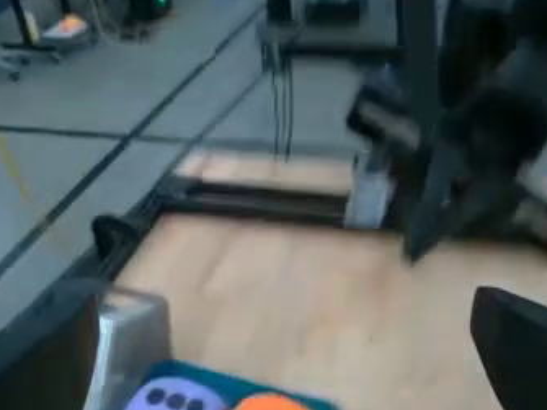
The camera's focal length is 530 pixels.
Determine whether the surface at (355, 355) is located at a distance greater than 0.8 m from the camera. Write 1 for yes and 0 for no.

0

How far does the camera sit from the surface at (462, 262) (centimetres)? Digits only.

68

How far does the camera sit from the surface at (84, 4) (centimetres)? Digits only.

437

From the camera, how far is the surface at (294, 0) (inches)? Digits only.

43

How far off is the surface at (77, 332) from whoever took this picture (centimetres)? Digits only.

9

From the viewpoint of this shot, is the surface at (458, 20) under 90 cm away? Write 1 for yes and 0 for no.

1

